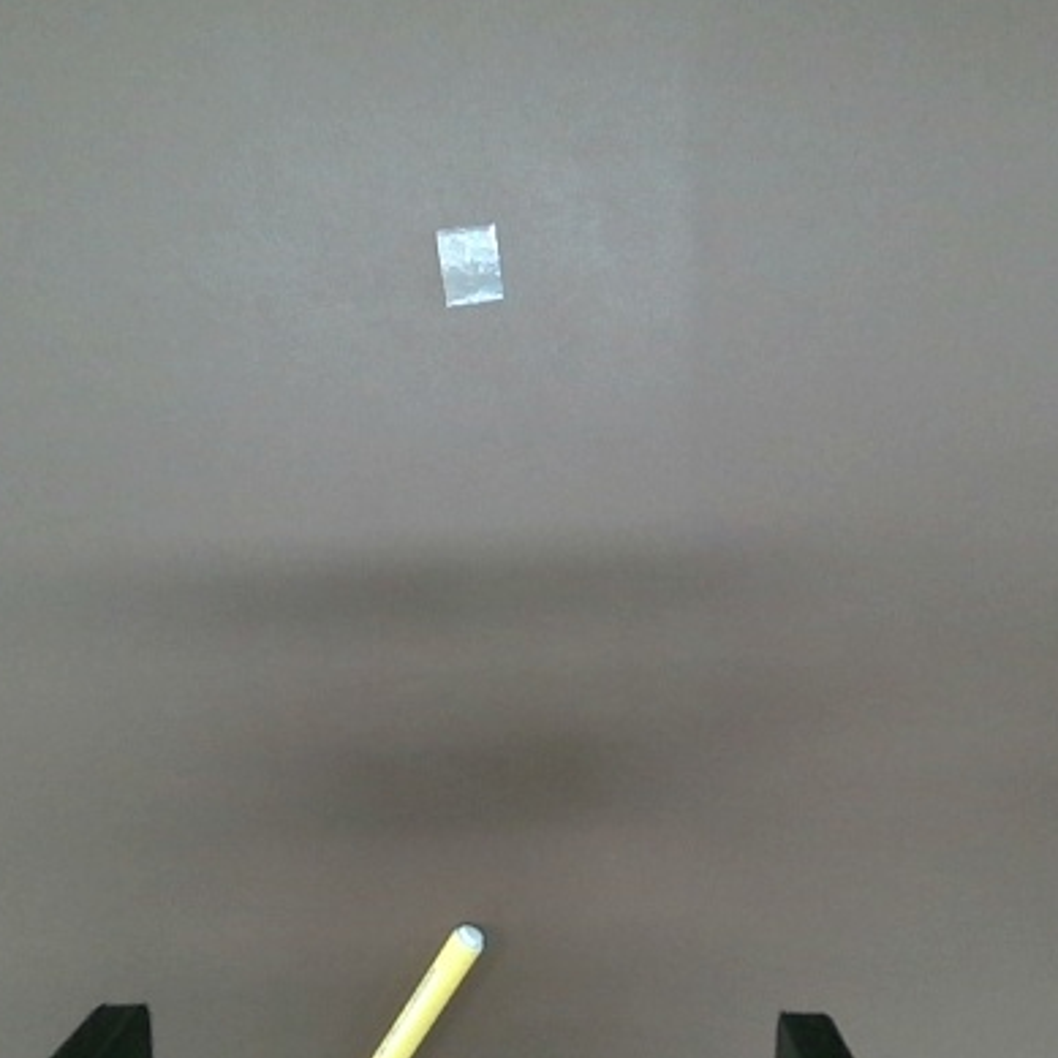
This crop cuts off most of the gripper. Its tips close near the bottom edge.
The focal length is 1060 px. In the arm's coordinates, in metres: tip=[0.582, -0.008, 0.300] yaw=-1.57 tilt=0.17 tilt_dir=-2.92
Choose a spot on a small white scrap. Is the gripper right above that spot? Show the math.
Small white scrap: at (466, 248)
Going straight down, the gripper lands at: (482, 601)
Offset right in the picture ≈ -0.002 m
Offset up in the picture ≈ 0.145 m
Picture right, in the arm's axes = (cos(yaw), sin(yaw)) = (cos(-1.57), sin(-1.57)) = (0.001, -1.000)
Picture up, in the arm's axes = (-sin(yaw), cos(yaw)) = (1.000, 0.001)
Move = offset right · picture right + offset up · picture up = -0.002 · (0.001, -1.000) + 0.145 · (1.000, 0.001) = (0.145, 0.002) m
Target = tip + move = (0.582, -0.008) + (0.145, 0.002) = (0.727, -0.006) m
Distance to move = √(0.145² + 0.002²) = 0.145 m
Lined up (within 0.02 m)? 0.145 ≥ 0.02, so no
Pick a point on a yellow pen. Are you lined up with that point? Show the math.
Yellow pen: at (450, 969)
Going straight down, the gripper lands at: (482, 601)
Offset right in the picture ≈ -0.021 m
Offset up in the picture ≈ -0.175 m
Picture right, in the arm's axes = (cos(yaw), sin(yaw)) = (cos(-1.57), sin(-1.57)) = (0.001, -1.000)
Picture up, in the arm's axes = (-sin(yaw), cos(yaw)) = (1.000, 0.001)
Move = offset right · picture right + offset up · picture up = -0.021 · (0.001, -1.000) + (-0.175) · (1.000, 0.001) = (-0.175, 0.021) m
Target = tip + move = (0.582, -0.008) + (-0.175, 0.021) = (0.407, 0.013) m
Distance to move = √((-0.175)² + 0.021²) = 0.176 m
Lined up (within 0.02 m)? 0.176 ≥ 0.02, so no
